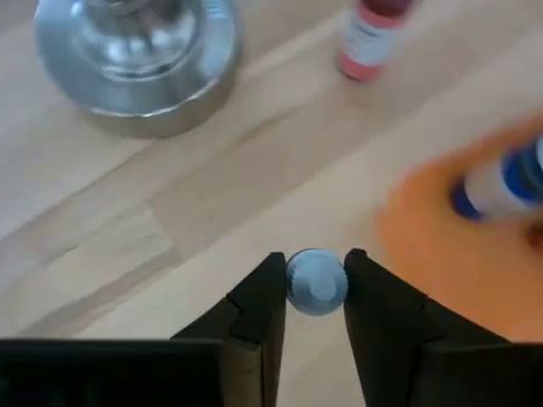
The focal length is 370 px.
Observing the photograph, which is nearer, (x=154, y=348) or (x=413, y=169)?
(x=154, y=348)

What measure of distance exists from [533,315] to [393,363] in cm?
22.8

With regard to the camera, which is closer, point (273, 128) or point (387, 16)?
point (387, 16)

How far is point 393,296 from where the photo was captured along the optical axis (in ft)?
0.243

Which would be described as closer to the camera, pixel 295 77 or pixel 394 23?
pixel 394 23

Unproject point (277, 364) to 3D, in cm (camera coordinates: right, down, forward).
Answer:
(0.2, 3.9, 8.7)

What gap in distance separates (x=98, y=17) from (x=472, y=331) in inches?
9.21

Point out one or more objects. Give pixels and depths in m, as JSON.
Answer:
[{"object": "whitish-blue round cap", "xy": [315, 280], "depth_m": 0.091}]

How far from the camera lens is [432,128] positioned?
259 millimetres

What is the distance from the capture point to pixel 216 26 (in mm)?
240

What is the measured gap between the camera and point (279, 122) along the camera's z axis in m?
0.260

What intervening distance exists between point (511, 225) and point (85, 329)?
0.291 m

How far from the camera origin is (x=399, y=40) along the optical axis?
27.3 cm

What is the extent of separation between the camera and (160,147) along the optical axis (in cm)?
25.7

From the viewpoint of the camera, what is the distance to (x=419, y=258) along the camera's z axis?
24.1 centimetres

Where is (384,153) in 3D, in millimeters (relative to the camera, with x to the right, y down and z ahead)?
(79, -35, 256)

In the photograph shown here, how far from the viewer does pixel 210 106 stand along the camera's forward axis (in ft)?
0.817

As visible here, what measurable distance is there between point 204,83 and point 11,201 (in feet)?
0.504
